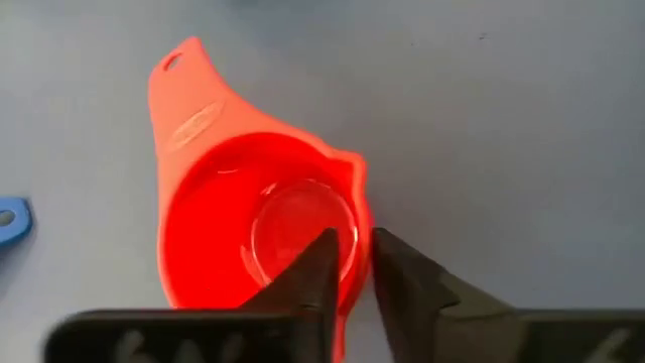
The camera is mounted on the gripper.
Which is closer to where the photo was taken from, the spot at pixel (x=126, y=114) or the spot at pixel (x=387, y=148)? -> the spot at pixel (x=387, y=148)
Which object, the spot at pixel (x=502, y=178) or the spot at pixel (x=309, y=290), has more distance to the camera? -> the spot at pixel (x=502, y=178)
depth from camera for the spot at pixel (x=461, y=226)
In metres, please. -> 0.127m
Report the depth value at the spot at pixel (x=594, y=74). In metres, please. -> 0.122m
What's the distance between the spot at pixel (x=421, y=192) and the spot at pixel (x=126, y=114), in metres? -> 0.167m
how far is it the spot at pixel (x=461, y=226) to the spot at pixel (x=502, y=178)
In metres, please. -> 0.024m
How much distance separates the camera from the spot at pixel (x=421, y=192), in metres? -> 0.133m
